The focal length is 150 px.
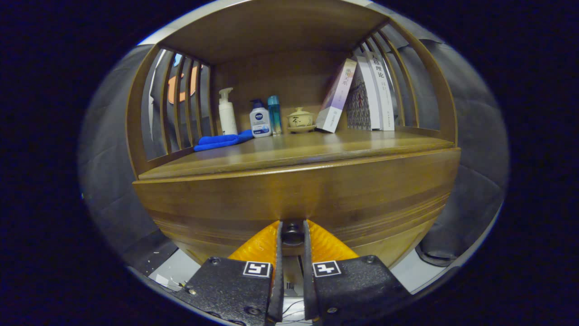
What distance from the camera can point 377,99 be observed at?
279mm

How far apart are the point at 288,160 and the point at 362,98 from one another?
317mm

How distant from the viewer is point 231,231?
0.147m

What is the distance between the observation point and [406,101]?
0.221 m

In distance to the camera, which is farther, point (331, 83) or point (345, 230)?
point (331, 83)

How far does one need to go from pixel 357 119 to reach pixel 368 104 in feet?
0.254

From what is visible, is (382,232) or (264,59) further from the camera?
(264,59)

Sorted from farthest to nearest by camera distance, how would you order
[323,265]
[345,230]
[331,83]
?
[331,83]
[345,230]
[323,265]

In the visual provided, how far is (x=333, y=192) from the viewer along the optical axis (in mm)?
128

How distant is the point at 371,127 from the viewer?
30.3cm

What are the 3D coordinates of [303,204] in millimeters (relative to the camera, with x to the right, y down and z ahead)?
(10, 43, 132)

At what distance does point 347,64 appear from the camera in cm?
25.9

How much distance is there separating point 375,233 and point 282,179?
0.147 meters

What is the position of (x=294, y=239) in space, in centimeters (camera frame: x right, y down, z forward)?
(0.1, 7.9, 11.7)

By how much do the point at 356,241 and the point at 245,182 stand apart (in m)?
0.158

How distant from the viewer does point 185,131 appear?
0.295 m

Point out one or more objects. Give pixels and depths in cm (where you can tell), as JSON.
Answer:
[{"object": "cabinet", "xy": [293, 136]}, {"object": "thin blue bottle", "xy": [274, 113], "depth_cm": 41.1}, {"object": "knob", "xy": [293, 232], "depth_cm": 12.0}, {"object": "little cup", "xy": [300, 119], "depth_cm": 37.5}, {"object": "drawer", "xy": [299, 199], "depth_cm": 13.0}, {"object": "books", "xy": [368, 97], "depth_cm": 28.0}]

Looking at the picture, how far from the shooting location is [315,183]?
0.410ft
